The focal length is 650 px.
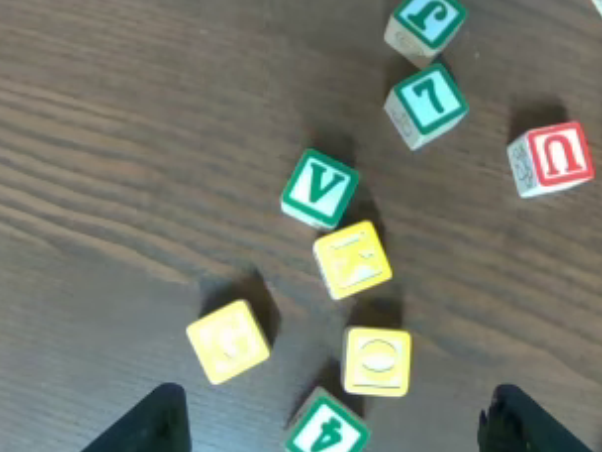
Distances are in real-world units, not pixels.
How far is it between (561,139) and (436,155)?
0.07 m

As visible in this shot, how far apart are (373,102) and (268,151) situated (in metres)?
0.06

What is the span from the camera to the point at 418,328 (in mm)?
335

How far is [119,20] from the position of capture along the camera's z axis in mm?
353

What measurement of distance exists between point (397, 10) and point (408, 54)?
28 millimetres

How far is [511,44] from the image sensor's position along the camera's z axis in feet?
1.17

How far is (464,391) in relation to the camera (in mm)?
332

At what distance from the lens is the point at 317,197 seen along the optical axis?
1.025ft

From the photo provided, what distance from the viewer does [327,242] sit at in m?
0.31

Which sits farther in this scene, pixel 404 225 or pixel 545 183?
pixel 404 225

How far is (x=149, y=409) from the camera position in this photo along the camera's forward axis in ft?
0.28

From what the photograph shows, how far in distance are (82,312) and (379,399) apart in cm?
15.7

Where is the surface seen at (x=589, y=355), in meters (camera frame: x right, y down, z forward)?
(0.152, 0.068, 0.335)

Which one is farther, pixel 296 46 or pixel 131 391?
pixel 296 46

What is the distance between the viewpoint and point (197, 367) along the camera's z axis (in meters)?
0.33

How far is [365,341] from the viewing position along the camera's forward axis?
30.4cm

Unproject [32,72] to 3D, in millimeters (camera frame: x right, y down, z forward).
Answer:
(-144, -83, 349)

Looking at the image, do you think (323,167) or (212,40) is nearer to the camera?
(323,167)

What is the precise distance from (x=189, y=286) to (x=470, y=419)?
15.9 cm

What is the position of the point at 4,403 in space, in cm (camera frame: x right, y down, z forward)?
(-14.6, 8.7, 32.8)

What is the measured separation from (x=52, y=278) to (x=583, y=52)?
31.5cm
